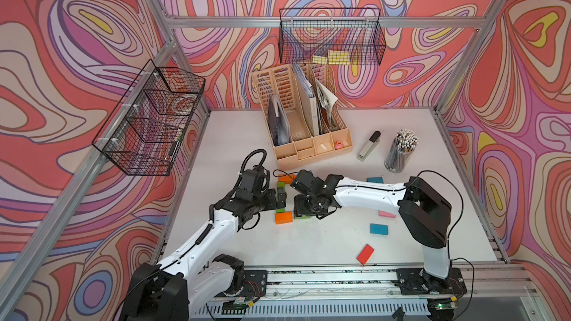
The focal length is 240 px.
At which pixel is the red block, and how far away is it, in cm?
(366, 252), 80.5 cm
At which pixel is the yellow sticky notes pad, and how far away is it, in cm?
(340, 57), 84.1 cm
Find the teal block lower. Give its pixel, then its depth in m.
(382, 230), 0.851 m
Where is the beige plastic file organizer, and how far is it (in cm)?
(305, 120), 105.8 cm
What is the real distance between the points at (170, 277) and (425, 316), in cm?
69.8
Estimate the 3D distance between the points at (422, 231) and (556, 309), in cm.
59.2
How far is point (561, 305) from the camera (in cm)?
66.4
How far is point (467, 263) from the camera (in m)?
0.687
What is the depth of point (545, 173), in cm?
69.8
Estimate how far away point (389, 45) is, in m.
1.025
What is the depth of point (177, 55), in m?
0.990
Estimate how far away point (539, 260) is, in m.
0.720
